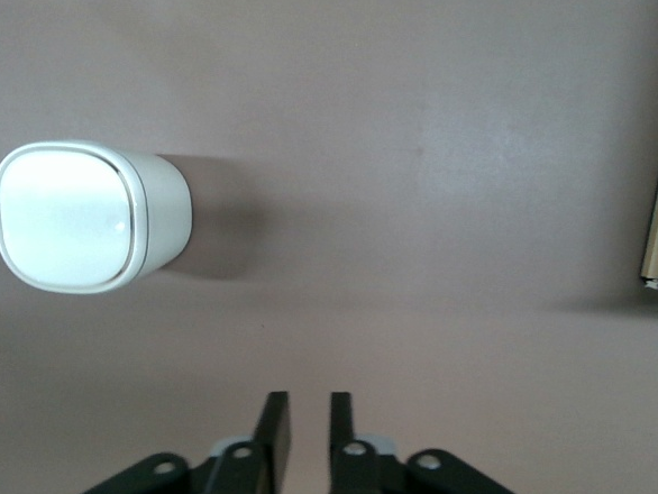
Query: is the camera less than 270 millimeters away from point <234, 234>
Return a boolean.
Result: False
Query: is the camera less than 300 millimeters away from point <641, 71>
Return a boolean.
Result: False
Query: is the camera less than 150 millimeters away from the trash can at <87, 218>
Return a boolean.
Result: False
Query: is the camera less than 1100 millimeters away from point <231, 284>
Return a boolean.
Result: True
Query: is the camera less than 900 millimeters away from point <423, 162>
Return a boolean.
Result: True
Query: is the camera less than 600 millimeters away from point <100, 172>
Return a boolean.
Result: True
